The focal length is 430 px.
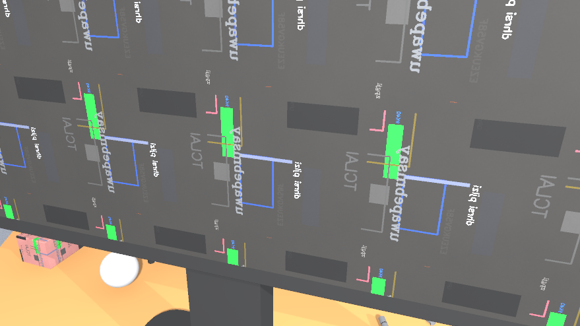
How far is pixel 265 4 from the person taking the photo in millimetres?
207

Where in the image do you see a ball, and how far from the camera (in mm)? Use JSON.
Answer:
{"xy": [119, 270], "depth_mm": 452}

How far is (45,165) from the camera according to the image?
0.290 metres

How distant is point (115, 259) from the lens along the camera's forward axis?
1.496ft

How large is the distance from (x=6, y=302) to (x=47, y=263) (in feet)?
0.196

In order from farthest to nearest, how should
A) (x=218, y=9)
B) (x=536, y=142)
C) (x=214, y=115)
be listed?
1. (x=214, y=115)
2. (x=218, y=9)
3. (x=536, y=142)

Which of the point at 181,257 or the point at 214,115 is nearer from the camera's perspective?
the point at 214,115

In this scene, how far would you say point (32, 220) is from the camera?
1.029ft

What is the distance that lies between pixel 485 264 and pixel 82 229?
258 millimetres

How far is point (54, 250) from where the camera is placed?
0.501 m

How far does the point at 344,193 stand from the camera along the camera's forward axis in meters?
0.230

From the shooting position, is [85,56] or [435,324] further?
[435,324]

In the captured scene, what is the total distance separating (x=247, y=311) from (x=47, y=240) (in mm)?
314

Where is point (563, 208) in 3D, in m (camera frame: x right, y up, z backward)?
(0.126, -0.021, -0.198)

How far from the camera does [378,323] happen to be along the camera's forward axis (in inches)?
16.82

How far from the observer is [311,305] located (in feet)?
1.473

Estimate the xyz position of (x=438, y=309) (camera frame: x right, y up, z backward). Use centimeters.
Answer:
(8.2, -8.1, -23.8)

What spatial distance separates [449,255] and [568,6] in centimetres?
12.5
